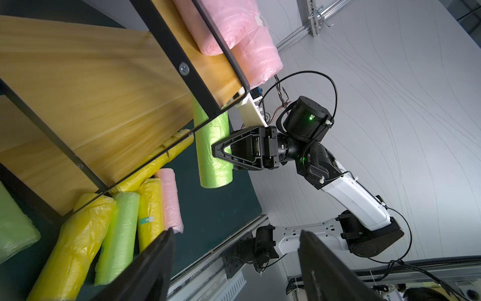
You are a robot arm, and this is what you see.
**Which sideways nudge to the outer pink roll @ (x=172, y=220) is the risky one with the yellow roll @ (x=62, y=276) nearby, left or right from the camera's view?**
Left

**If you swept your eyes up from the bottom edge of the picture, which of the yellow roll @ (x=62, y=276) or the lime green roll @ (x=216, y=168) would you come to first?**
The yellow roll

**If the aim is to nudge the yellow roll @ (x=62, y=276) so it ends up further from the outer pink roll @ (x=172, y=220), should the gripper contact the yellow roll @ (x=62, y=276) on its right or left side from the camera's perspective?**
Right

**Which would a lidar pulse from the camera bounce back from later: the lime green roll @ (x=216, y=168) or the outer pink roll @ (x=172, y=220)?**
The outer pink roll

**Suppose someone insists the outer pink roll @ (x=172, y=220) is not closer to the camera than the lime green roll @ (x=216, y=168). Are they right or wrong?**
Right

